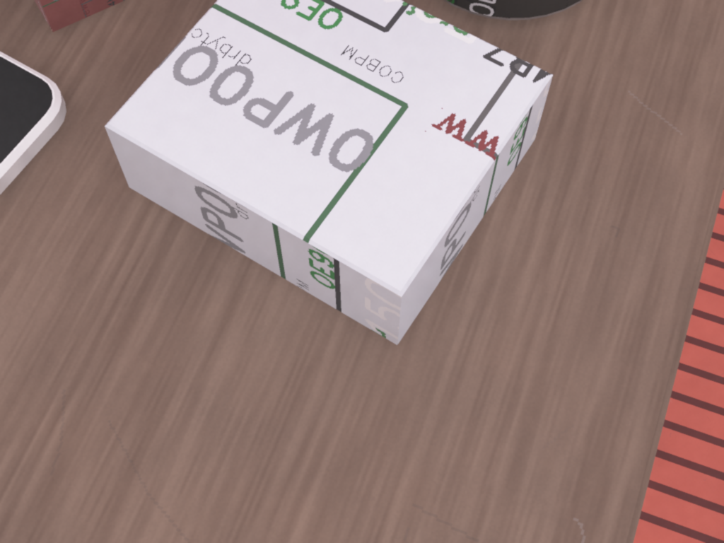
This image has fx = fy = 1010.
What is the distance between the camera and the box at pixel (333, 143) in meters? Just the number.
0.247
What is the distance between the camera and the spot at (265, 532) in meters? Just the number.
0.237
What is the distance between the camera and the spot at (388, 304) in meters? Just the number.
0.238
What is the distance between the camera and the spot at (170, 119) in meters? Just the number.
0.250
